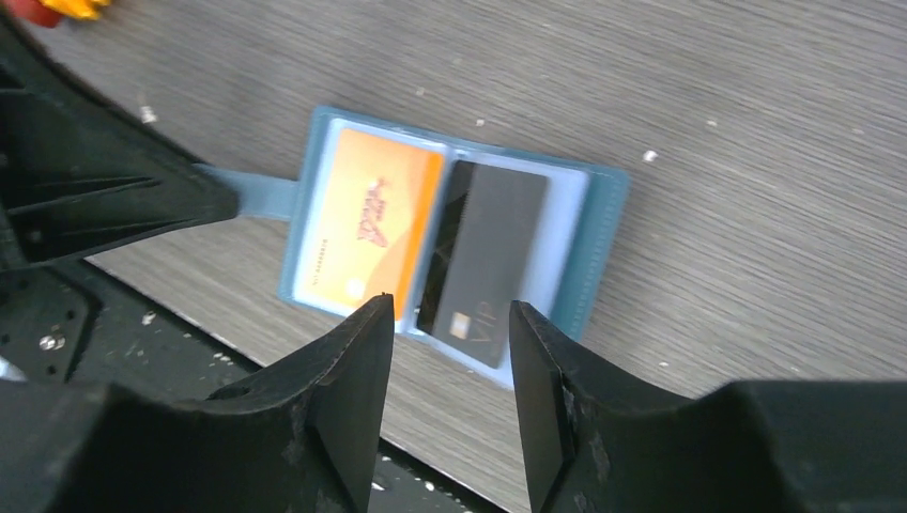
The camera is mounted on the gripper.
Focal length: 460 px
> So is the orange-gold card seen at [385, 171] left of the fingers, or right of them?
left
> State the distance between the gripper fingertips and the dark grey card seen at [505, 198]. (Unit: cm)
about 7.8 centimetres
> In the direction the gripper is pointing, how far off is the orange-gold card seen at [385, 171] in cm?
about 9.5 centimetres
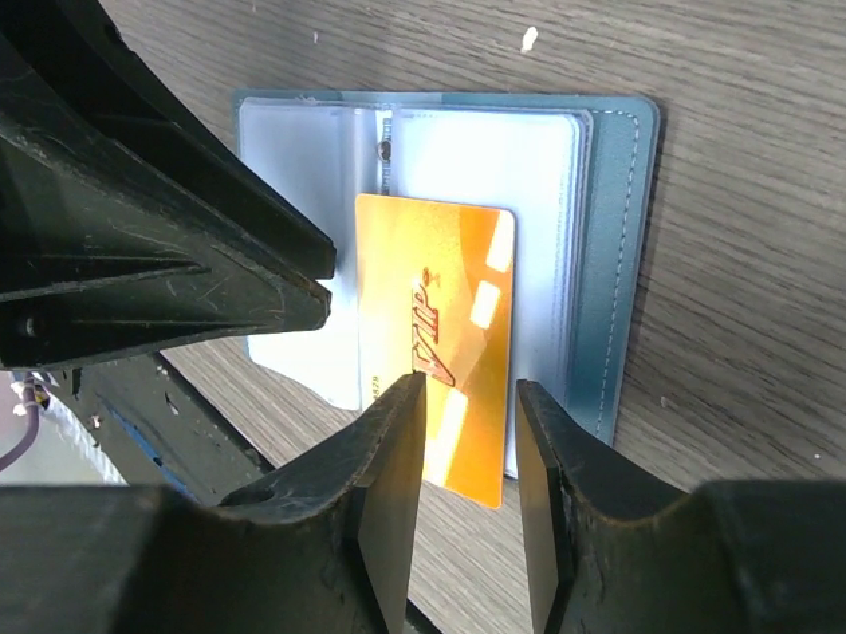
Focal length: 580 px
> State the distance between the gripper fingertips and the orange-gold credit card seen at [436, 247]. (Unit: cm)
about 3.8 centimetres
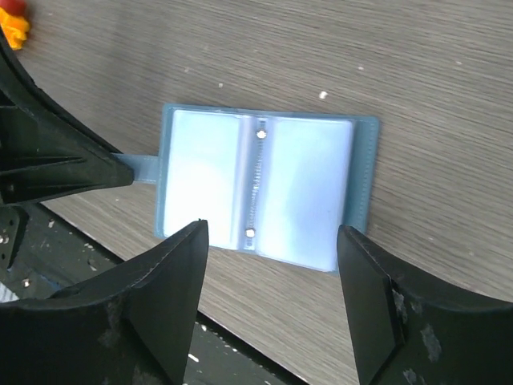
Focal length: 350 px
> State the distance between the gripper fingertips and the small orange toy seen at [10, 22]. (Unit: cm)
about 35.2 centimetres
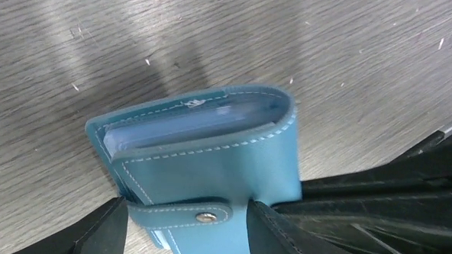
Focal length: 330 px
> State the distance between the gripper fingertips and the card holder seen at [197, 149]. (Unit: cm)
about 3.9 centimetres
